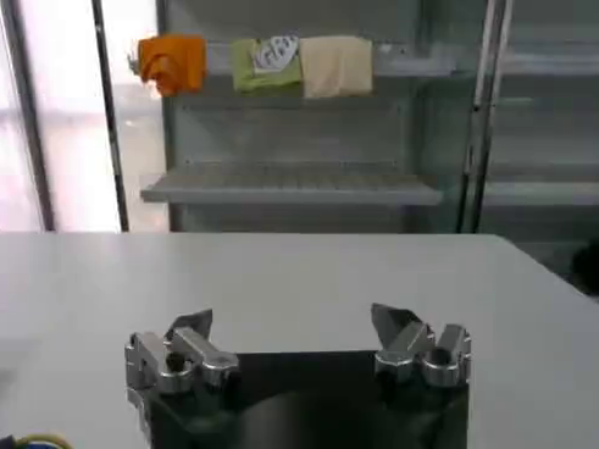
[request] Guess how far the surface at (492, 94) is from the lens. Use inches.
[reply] 40
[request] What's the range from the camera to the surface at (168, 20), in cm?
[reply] 143
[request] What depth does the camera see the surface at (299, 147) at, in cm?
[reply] 154
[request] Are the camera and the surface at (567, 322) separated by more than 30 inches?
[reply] No.
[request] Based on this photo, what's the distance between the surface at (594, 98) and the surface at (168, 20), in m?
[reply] 1.55
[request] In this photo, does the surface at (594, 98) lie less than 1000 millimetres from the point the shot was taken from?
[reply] No.
